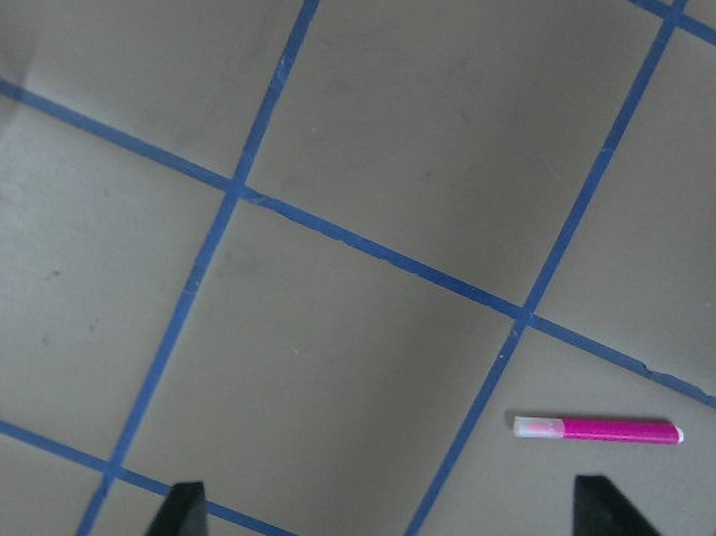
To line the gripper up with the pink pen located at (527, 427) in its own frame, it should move 0.132 metres right and 0.095 metres down.
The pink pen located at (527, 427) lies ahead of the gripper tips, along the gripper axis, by 0.303 metres.
